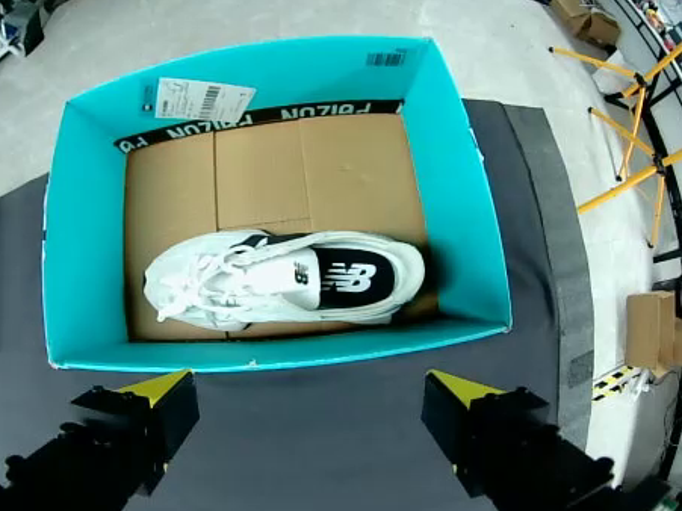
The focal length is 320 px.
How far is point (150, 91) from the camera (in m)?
0.277
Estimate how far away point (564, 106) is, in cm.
125.5
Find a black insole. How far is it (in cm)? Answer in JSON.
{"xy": [357, 277], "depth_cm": 31.8}
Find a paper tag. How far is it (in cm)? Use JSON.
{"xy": [183, 99], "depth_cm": 30.5}
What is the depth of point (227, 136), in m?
0.392
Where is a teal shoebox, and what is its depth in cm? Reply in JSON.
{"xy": [321, 76], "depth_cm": 30.5}
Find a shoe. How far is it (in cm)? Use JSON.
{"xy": [226, 280], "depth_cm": 28.8}
